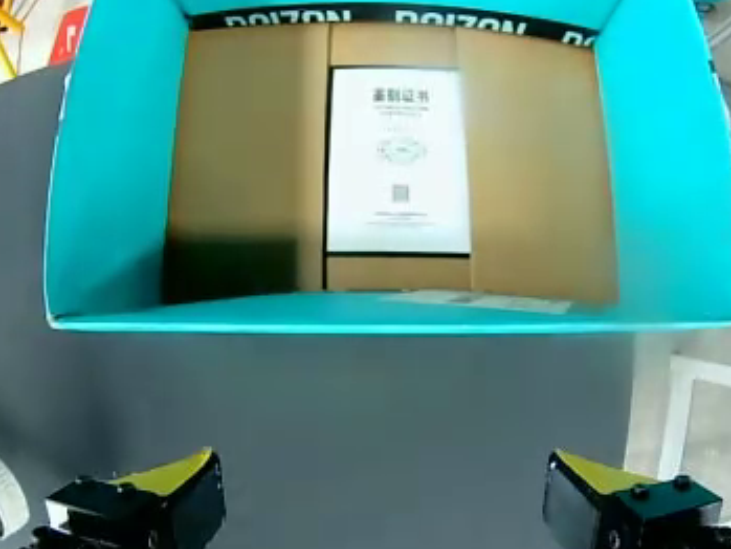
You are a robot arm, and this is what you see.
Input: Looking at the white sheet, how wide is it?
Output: 11.3 cm
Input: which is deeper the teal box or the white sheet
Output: The white sheet
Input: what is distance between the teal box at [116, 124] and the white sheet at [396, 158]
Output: 22.0 cm
